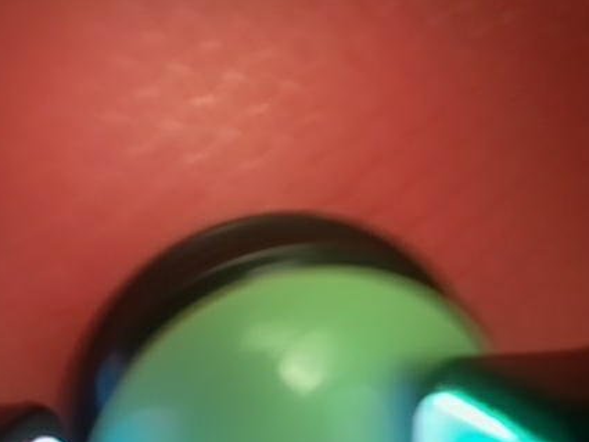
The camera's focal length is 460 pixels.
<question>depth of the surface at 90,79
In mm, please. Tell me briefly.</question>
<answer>The surface at 90,79 sits about 95 mm away.</answer>
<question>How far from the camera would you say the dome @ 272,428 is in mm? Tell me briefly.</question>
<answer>Close to 68 mm.</answer>
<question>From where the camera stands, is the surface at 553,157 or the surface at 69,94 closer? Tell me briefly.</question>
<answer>The surface at 69,94 is closer to the camera.</answer>
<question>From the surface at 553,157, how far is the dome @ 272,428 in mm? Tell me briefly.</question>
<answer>Roughly 95 mm in a straight line.</answer>
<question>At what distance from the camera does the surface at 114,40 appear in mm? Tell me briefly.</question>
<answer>Around 97 mm.</answer>
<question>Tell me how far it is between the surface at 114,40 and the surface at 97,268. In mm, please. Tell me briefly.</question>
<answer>Best guess: 49 mm.</answer>
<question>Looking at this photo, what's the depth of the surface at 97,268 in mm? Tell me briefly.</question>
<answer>It's roughly 93 mm from the lens.</answer>
